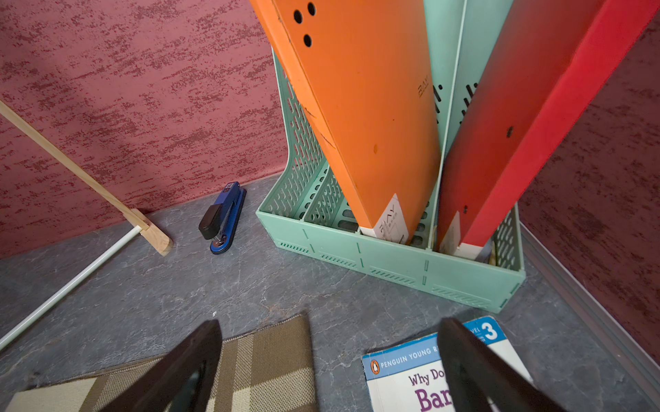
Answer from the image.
| fingertip offset to the brown-tan plaid scarf | left by 7.6 cm, down by 21.5 cm, forward by 10.1 cm |
| the blue stapler left-right relation to gripper | left |
| fingertip plane to the blue stapler | 30.0 cm |
